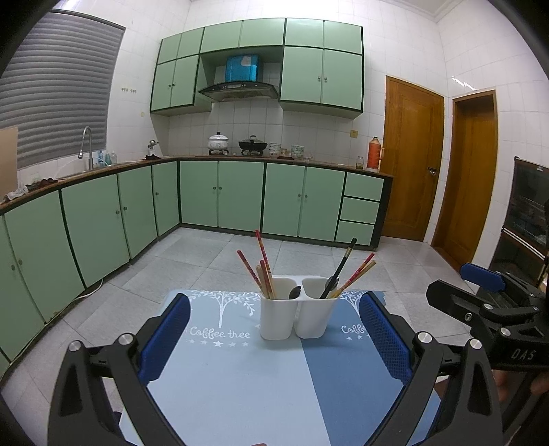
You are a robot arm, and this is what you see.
Which sits in front relative to the camera, the surface at (x=259, y=308) or the surface at (x=124, y=112)? Answer: the surface at (x=259, y=308)
Depth to the surface at (x=392, y=136), please. Answer in metres. Answer: around 1.98 m
In this picture, how far from the camera is the surface at (x=430, y=257)? Answer in metres. Answer: around 1.93 m
How far from the camera would you say the surface at (x=419, y=98) is? Answer in metres. Answer: around 1.71 m
If I'm looking through this camera, how far away is the surface at (x=224, y=409)? Answer in metres. Answer: around 0.24 m
